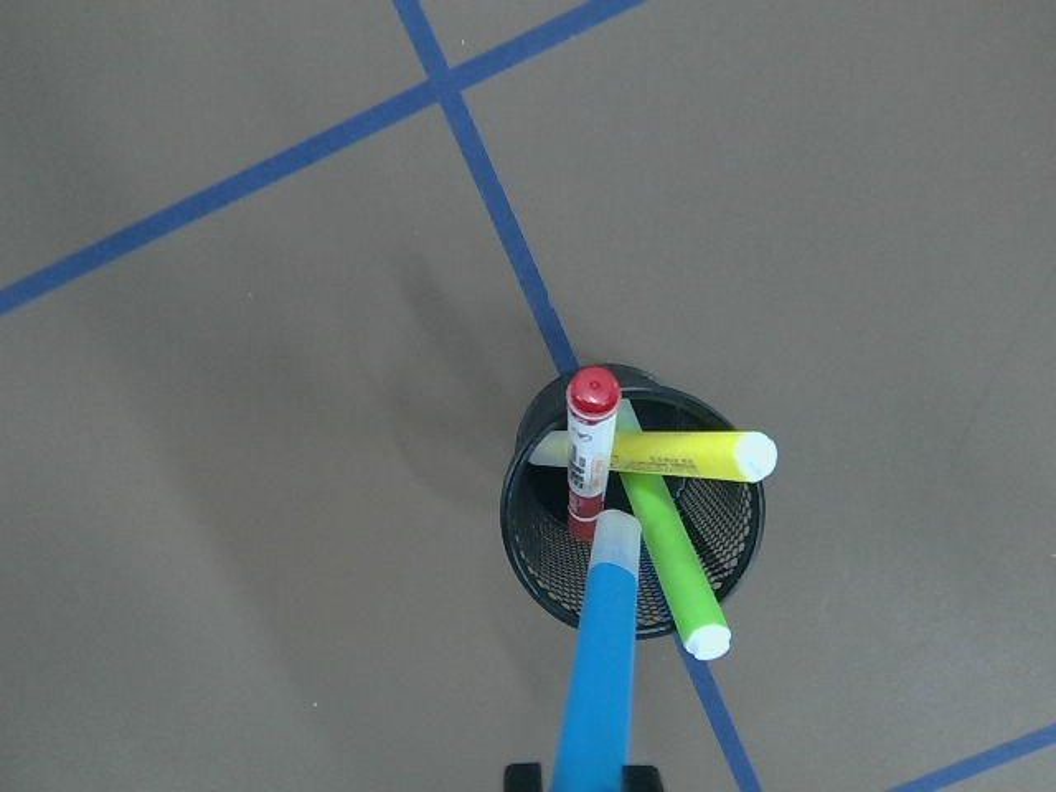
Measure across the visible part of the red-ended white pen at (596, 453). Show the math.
Real size ≈ 1.4 cm
Opposite edges: (570, 453), (611, 453)
Apparent size = 611 - 570 = 41 px
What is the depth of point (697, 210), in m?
0.339
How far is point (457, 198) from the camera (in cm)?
33.9
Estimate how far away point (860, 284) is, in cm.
34.3
